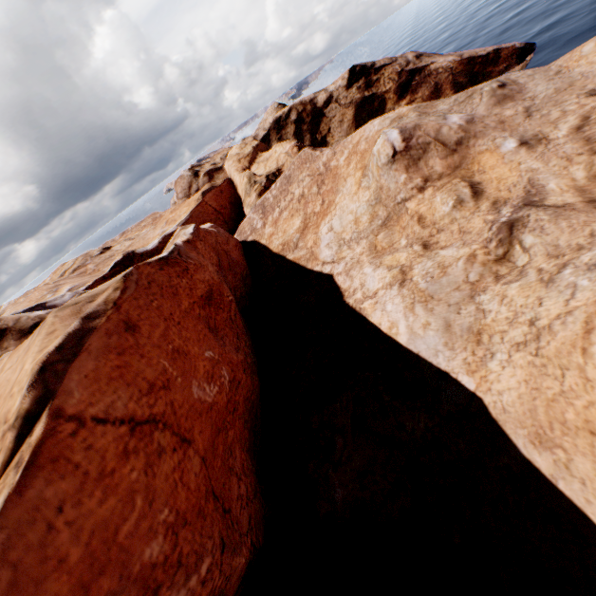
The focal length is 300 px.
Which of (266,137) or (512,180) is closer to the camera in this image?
(512,180)

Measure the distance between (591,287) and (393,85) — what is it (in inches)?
1675

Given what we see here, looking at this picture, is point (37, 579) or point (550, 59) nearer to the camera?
point (37, 579)

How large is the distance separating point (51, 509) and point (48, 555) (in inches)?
20.7

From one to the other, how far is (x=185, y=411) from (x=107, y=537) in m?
2.93

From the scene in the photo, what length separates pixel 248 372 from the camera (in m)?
12.4

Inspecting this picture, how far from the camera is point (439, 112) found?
52.8 feet

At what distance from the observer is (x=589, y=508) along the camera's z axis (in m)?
6.73

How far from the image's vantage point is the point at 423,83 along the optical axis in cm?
3902

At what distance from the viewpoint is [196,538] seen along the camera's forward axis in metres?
6.24

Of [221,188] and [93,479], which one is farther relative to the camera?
[221,188]

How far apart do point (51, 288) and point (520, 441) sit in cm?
3723

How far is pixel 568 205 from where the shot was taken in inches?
401

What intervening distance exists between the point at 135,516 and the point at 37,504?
5.08ft

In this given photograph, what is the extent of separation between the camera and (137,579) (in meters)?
4.79

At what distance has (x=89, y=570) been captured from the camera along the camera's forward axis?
13.9 ft

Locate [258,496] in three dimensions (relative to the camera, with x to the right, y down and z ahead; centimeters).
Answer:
(-133, 667, 1019)

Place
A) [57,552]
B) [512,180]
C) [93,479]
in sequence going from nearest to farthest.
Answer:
[57,552] < [93,479] < [512,180]

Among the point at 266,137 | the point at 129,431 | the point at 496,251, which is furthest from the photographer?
the point at 266,137

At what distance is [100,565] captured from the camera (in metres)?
4.37

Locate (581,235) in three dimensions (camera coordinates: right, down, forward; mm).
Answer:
(8421, -1857, 9074)

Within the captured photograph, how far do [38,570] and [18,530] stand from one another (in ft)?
1.80

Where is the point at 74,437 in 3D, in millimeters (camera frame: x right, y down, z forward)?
(-3642, 2258, 4927)
